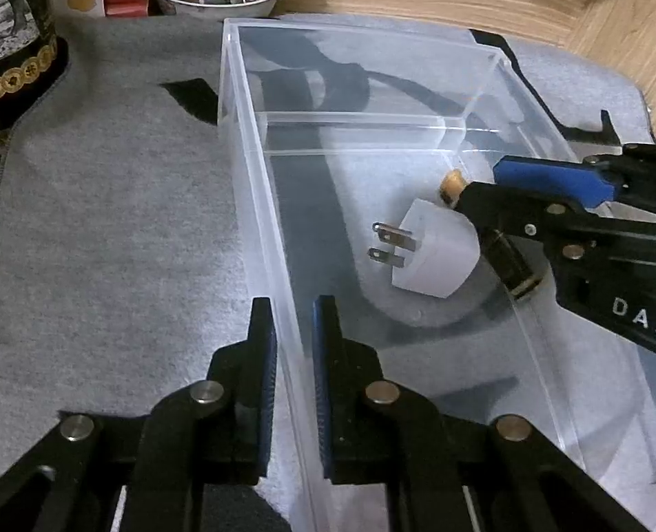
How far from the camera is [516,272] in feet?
0.692

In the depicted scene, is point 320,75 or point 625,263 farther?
point 320,75

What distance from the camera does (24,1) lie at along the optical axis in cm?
13.3

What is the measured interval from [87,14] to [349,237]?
22.2cm

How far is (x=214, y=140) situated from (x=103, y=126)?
0.221 feet

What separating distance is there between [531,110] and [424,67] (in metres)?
0.065

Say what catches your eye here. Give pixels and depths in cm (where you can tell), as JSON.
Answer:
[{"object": "white plug adapter", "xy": [435, 259], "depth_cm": 18.2}, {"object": "clear plastic bin", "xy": [442, 83]}]

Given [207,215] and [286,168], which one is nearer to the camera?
[207,215]

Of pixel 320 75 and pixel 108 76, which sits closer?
pixel 320 75

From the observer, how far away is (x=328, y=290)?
0.199 m

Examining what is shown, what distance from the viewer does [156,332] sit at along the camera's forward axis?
169 mm

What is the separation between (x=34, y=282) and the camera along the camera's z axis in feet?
0.534

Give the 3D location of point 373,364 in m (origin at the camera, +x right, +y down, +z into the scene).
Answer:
(0.011, 0.023, 0.096)

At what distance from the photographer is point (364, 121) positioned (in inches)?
9.43

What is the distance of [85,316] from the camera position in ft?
0.535

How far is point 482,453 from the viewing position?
0.237ft

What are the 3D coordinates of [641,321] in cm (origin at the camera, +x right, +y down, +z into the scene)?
(8.4, 1.8, 9.0)

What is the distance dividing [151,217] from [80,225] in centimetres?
3.7
